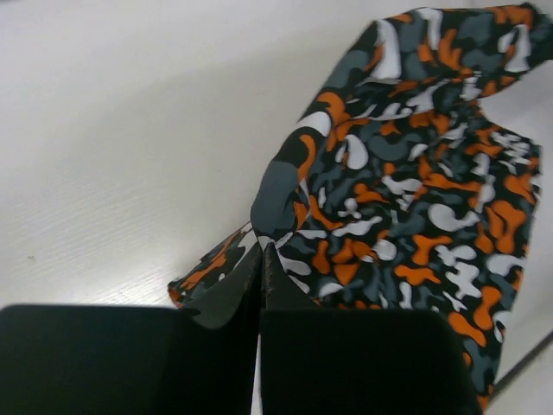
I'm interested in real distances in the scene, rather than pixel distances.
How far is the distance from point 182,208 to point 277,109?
0.551 ft

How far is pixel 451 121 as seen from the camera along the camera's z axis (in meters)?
0.44

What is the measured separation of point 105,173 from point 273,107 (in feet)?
0.67

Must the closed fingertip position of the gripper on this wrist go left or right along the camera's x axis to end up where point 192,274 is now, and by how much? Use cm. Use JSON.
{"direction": "left", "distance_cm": 6.9}

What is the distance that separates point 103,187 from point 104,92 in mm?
107

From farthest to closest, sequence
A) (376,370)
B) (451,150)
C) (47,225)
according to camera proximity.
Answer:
(451,150) → (47,225) → (376,370)

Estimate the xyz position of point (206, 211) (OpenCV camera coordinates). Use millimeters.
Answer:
(-65, -5, 378)

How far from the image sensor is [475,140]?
0.46 metres

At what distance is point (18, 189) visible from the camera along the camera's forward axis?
34.0cm

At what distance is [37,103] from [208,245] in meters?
0.23

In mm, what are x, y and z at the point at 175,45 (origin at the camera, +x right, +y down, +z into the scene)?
(-105, -201, 405)

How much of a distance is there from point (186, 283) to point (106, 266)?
0.08m

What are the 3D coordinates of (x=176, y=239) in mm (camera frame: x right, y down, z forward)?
(-94, 24, 366)

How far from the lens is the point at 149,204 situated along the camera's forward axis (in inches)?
14.39

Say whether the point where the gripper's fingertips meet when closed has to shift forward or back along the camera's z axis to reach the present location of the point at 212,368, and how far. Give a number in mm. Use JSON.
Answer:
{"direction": "back", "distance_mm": 94}

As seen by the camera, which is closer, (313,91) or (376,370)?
(376,370)

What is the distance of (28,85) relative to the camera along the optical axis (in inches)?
14.16

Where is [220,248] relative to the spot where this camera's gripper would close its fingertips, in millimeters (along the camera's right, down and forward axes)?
(-41, 17, 212)

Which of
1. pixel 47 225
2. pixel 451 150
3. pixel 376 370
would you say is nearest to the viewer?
pixel 376 370

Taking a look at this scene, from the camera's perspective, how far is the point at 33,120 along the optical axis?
1.163 feet

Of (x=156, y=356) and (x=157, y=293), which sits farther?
(x=157, y=293)

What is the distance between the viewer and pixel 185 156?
1.257ft

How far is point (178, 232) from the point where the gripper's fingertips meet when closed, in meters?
0.23

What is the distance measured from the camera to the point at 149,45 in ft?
1.30

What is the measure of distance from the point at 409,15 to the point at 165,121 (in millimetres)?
262

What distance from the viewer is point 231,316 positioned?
75mm
